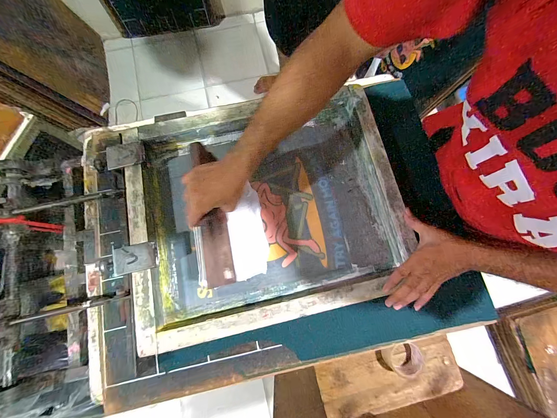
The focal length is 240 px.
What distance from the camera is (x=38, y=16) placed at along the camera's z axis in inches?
46.05

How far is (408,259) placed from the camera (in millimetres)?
452

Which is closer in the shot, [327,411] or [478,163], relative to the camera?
[478,163]

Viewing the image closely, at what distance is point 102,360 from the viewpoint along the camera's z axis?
46.9 centimetres

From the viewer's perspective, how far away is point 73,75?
4.158 ft

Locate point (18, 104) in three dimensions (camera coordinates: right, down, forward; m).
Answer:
(-1.236, -0.496, 1.118)

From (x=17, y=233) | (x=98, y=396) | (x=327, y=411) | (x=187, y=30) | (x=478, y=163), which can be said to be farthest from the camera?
(x=187, y=30)

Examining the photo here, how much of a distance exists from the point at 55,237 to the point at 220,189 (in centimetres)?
47.4

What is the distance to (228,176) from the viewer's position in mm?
378

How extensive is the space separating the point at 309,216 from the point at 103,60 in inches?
70.07

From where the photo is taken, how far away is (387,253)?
508mm

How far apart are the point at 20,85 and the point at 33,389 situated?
1265 mm

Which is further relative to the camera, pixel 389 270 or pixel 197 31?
pixel 197 31

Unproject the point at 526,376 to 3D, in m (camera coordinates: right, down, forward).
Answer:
(1.088, 0.735, 1.033)

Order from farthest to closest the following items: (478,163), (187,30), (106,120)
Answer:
(187,30)
(106,120)
(478,163)

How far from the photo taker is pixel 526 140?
22.7 cm

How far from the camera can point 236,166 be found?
0.372 meters

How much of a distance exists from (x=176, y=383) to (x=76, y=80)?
5.234 ft

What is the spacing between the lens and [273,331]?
49.3 centimetres

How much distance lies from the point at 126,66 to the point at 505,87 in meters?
1.952

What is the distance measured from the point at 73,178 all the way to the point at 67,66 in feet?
3.730

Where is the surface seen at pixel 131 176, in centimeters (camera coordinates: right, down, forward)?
(-32.5, -7.3, 51.9)

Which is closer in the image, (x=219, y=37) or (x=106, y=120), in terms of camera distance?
(x=106, y=120)
